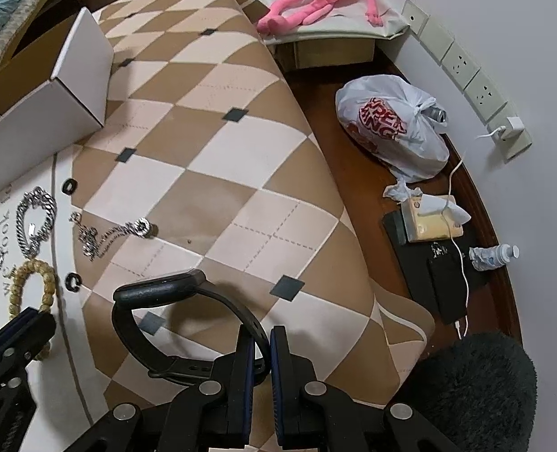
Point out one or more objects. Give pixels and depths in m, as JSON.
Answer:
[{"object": "tissue pack", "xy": [430, 223], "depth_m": 0.523}, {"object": "mat", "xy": [245, 173], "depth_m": 0.166}, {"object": "black watch", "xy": [159, 291], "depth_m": 0.099}, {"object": "bottle", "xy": [493, 255], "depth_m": 0.474}, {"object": "plastic bag", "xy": [393, 123], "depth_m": 0.485}]

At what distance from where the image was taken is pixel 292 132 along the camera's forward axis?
0.568 feet

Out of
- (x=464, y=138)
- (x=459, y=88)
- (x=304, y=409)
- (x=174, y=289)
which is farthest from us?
(x=464, y=138)

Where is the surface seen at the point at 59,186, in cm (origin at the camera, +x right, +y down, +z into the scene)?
(-17.3, -3.9, 17.0)

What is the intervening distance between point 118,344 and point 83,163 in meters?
0.14

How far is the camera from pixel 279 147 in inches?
6.69

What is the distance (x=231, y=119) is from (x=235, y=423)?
17.3 centimetres

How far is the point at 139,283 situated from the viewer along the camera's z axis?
0.10 metres

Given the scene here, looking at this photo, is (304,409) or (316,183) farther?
(316,183)

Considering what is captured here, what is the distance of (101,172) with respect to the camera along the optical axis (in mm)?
171

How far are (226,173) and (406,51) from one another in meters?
0.71

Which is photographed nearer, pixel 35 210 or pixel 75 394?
pixel 75 394

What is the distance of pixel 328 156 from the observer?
2.135 feet

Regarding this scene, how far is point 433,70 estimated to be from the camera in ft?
1.72

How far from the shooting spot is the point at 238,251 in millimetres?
153

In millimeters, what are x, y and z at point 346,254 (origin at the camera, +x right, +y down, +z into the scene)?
(39, 16, 154)

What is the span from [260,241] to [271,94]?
4.22 inches

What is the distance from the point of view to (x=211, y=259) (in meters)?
0.15
